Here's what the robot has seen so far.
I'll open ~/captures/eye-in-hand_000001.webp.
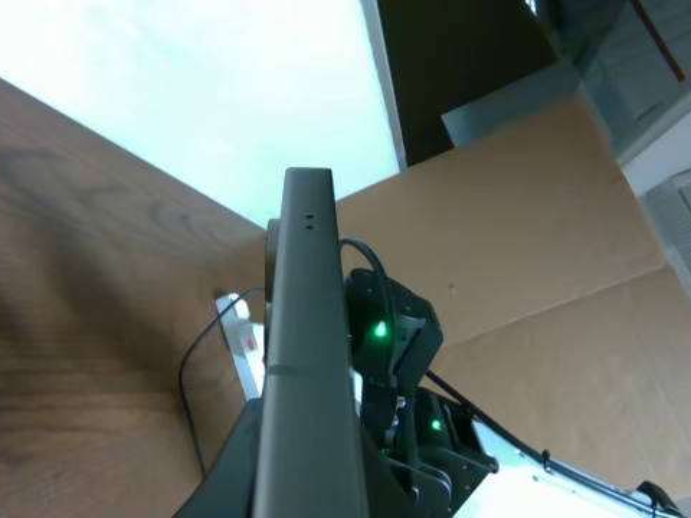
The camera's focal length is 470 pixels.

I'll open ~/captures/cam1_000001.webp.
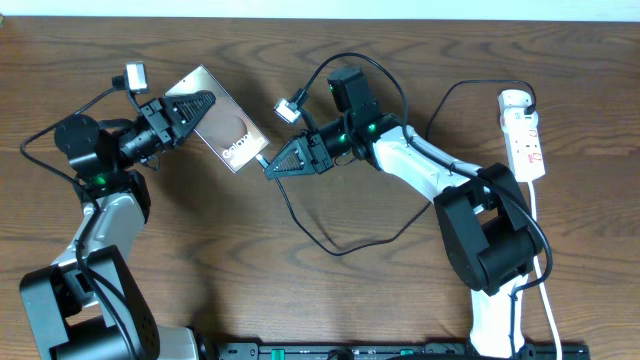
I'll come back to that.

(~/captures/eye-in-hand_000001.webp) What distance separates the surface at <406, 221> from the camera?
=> 1061 millimeters
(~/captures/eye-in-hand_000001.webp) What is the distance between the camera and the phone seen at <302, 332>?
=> 82 millimeters
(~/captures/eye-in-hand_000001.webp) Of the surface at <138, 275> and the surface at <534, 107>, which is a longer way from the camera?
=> the surface at <534, 107>
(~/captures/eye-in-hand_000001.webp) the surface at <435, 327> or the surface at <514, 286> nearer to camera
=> the surface at <435, 327>
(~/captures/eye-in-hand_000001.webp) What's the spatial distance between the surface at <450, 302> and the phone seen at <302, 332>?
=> 954 millimeters
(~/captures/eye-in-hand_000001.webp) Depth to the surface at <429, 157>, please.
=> 1096 millimeters
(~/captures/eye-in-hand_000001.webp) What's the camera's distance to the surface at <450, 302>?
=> 1006 millimeters
